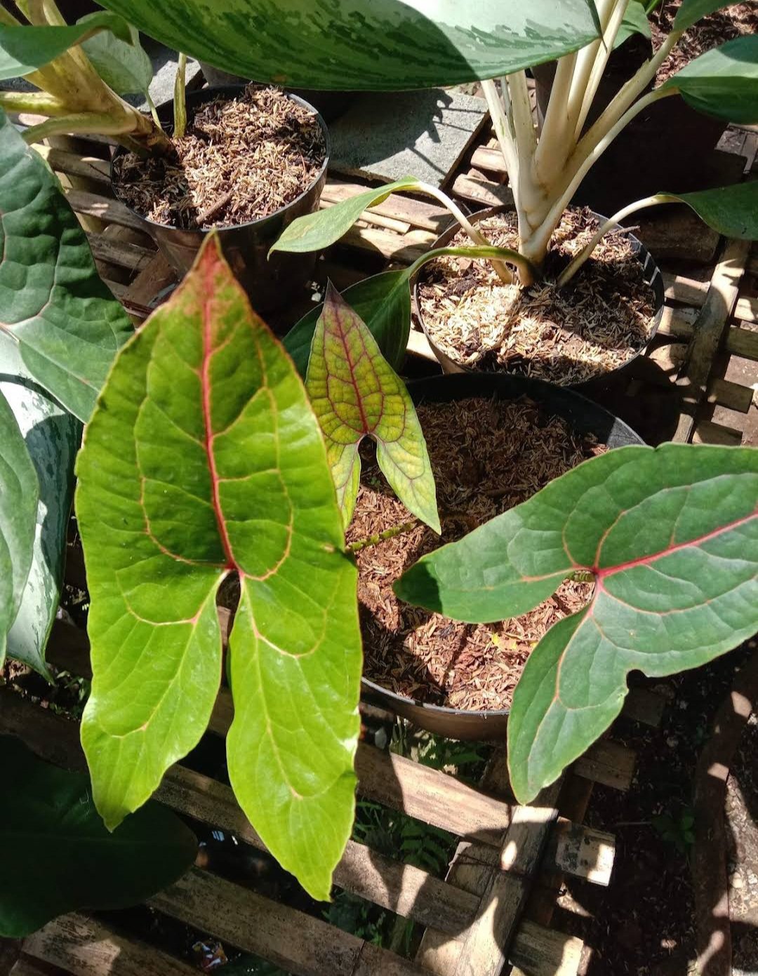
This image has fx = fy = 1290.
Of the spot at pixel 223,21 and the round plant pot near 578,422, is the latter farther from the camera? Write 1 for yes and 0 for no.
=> 1
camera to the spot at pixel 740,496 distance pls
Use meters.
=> roughly 0.456 meters
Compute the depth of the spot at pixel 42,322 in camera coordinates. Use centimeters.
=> roughly 49.9 centimeters
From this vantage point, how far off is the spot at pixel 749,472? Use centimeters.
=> roughly 45.2 centimeters
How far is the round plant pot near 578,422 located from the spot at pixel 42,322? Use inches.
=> roughly 10.8 inches
